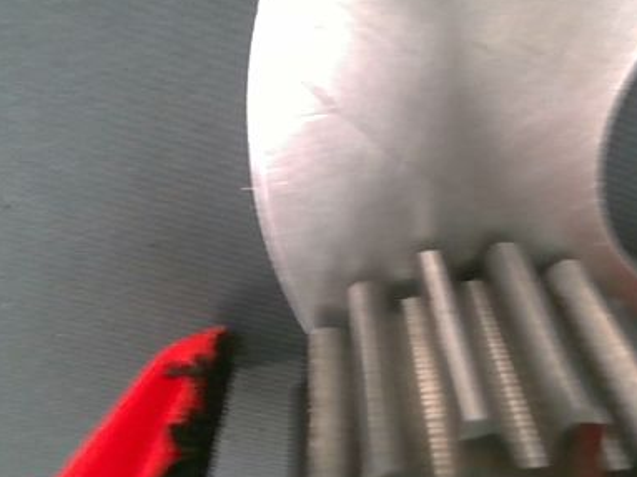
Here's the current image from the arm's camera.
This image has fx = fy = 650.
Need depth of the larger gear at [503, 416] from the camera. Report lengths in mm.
67 millimetres
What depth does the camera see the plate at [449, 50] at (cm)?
7.3 centimetres
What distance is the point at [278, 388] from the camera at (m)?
0.103 metres
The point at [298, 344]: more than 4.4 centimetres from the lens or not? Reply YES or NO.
YES
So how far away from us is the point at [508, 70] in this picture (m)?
0.075 metres
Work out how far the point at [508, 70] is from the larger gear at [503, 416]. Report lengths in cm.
4.0 centimetres
